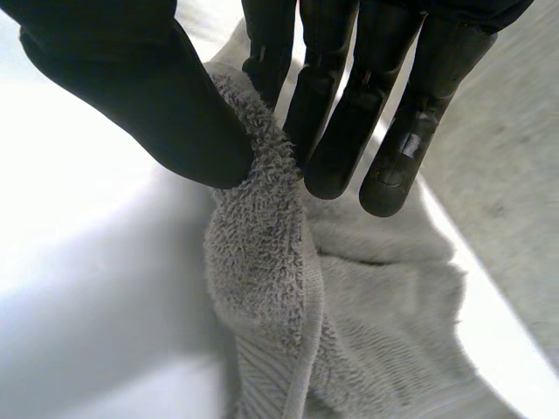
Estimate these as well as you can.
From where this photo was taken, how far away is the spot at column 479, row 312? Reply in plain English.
Estimated at 482 mm.
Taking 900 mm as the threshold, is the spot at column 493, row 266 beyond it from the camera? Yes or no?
no
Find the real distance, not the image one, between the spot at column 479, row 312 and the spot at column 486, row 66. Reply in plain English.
I'd say 410 mm.
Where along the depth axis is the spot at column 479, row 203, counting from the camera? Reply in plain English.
Roughly 609 mm from the viewpoint.
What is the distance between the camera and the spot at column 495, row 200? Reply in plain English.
Maybe 591 mm.
